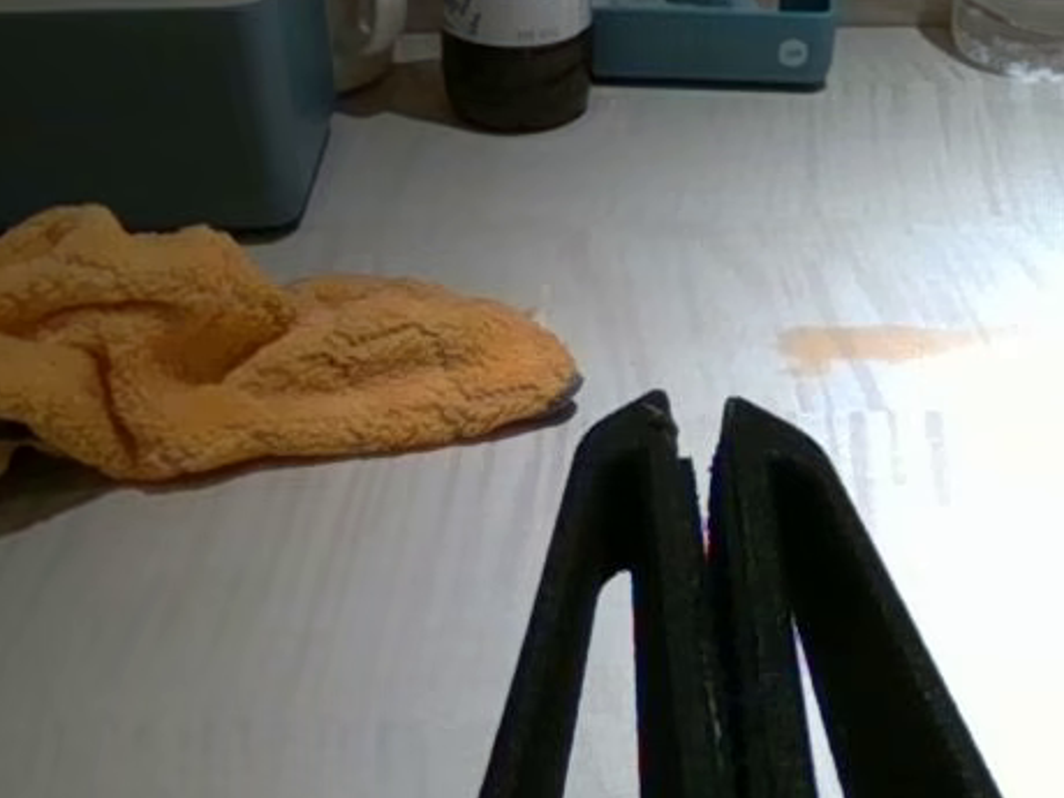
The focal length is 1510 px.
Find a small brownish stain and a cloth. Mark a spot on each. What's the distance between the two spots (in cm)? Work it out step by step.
Small brownish stain: at (817, 345), depth ~ 50.5 cm
Cloth: at (86, 341), depth ~ 43.8 cm
Difference across the image ~ 22.4 cm
Depth difference = 50.5 - 43.8 = 6.7 cm
Straight-line distance = sqrt(difference across the image**2 + depth difference**2) = sqrt(22.4**2 + 6.7**2) = 23.4 cm
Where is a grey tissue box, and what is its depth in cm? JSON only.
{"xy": [77, 63], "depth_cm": 52.2}
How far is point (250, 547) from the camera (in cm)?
43.3
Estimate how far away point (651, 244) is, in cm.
56.4
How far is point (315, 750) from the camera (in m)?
0.372
